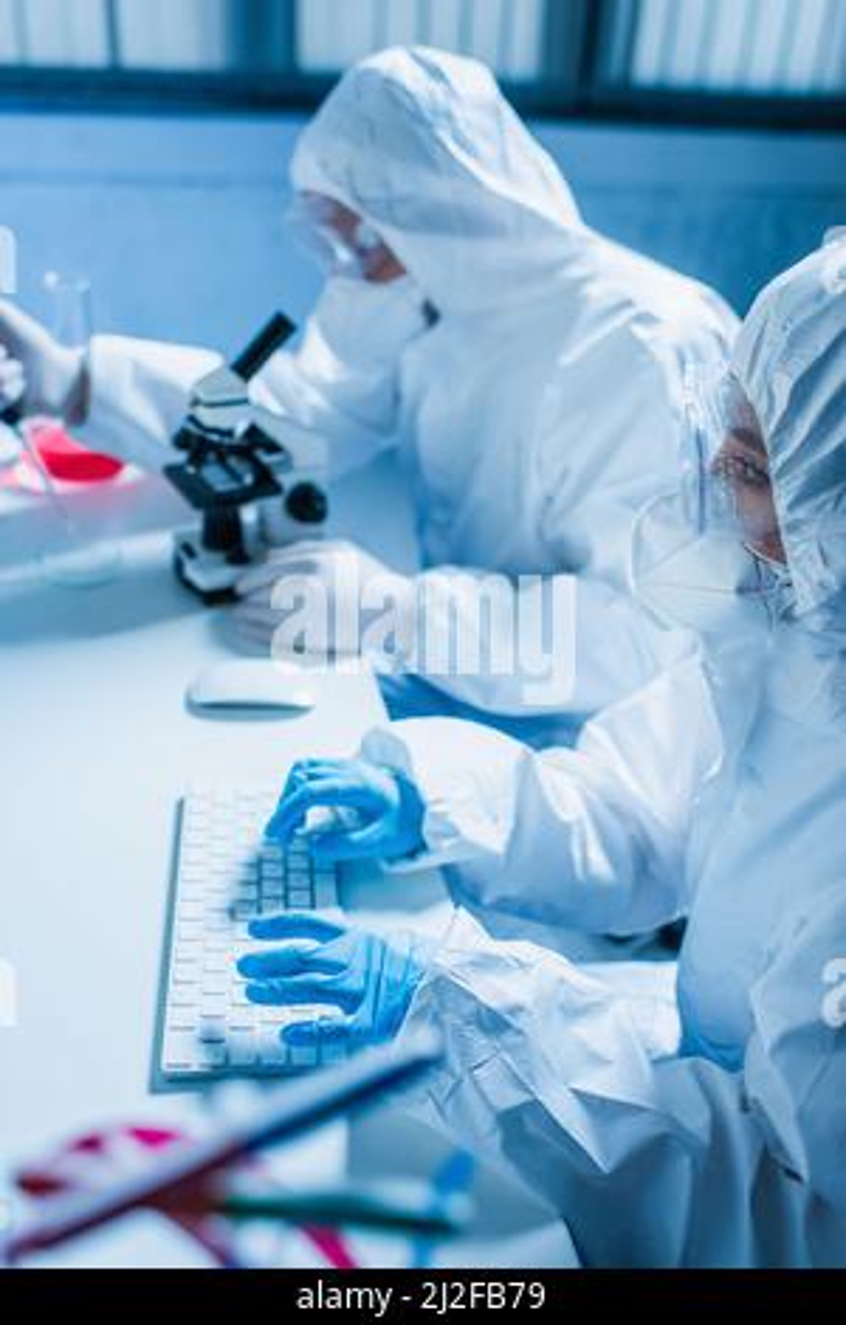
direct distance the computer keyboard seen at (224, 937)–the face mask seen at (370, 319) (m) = 1.1
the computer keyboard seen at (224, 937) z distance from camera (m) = 1.6
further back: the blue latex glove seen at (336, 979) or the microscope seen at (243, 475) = microscope
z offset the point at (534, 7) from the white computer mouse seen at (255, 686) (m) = 1.1
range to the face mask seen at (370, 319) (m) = 2.5
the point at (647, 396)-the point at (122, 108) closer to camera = point at (647, 396)
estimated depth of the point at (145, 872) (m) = 1.7
